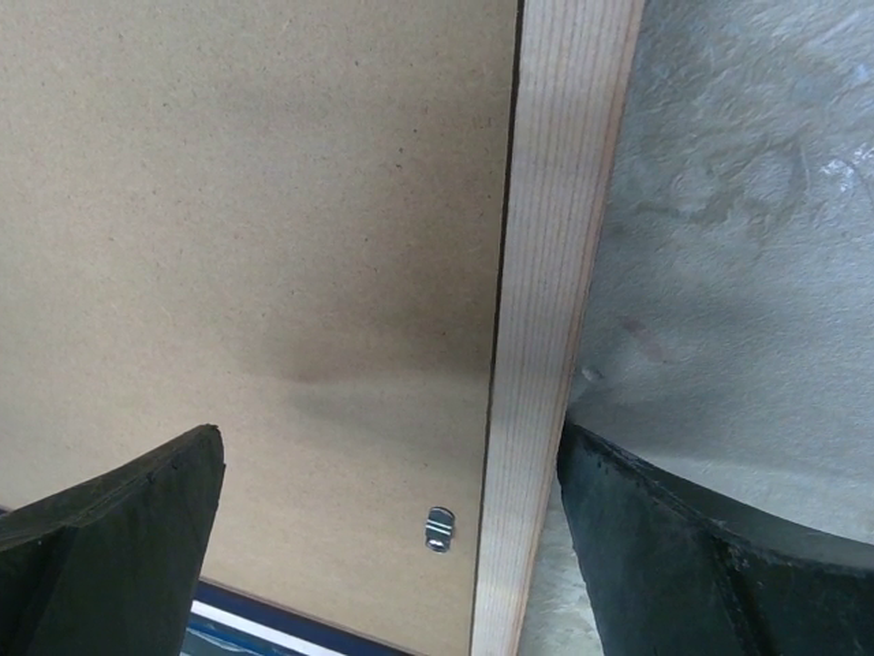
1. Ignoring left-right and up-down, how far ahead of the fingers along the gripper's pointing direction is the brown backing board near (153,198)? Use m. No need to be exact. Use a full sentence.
Moving straight along its axis, the tool tip reaches the level of the brown backing board near (153,198) after 0.04 m.
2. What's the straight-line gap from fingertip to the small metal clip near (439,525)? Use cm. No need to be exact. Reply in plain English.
Straight-line range from the fingertips to the small metal clip near (439,525): 5 cm.
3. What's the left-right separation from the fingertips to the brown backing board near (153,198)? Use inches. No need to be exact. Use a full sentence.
Measured sideways from the fingers, the position of the brown backing board near (153,198) is 2 in to the left.
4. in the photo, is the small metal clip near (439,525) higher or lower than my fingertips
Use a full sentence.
In the photo, the small metal clip near (439,525) appears lower than the fingertips.
